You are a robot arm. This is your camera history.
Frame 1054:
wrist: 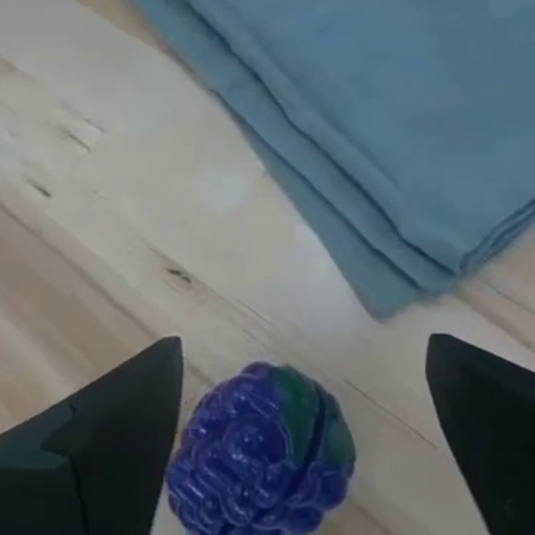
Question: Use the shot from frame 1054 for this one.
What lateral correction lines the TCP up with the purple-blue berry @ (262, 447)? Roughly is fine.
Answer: Left 10mm

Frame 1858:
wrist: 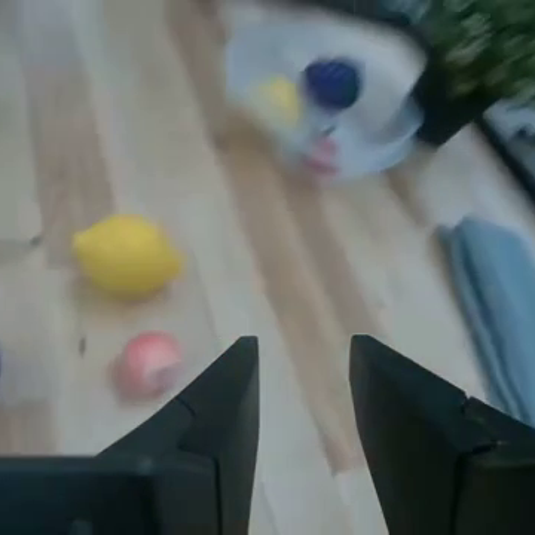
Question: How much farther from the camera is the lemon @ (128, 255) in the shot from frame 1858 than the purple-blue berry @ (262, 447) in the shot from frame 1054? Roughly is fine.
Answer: 124mm

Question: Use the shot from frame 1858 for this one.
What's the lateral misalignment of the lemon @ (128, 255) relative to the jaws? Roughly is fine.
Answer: Left 80mm

